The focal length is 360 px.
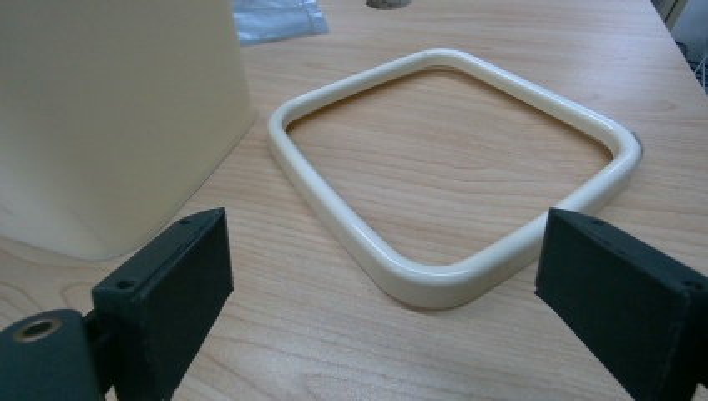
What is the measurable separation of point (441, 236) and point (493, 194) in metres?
0.04

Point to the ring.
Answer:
(455,167)

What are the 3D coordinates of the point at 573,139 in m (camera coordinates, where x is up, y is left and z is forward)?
(0.035, -0.128, 0.210)

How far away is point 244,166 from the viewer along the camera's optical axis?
21.2 centimetres

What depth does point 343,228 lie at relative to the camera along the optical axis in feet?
0.52

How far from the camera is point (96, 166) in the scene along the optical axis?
0.14 m

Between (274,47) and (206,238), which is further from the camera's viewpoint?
(274,47)

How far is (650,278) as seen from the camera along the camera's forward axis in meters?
0.06

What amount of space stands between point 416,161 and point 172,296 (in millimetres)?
159

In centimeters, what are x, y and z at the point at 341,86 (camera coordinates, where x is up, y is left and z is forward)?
(7.5, 0.8, 23.9)

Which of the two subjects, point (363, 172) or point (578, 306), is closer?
point (578, 306)

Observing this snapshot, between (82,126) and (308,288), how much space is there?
10.6 cm

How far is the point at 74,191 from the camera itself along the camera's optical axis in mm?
142

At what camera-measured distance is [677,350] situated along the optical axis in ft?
0.20

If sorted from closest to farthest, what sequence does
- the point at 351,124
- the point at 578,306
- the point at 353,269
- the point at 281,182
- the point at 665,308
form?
the point at 665,308, the point at 578,306, the point at 353,269, the point at 281,182, the point at 351,124

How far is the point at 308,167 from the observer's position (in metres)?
0.18

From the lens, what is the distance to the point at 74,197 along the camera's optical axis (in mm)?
143

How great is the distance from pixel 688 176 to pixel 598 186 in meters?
0.06

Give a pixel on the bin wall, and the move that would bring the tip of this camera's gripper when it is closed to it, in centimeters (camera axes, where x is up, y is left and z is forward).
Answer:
[117, 107], offset (4.4, 10.4, 3.3)
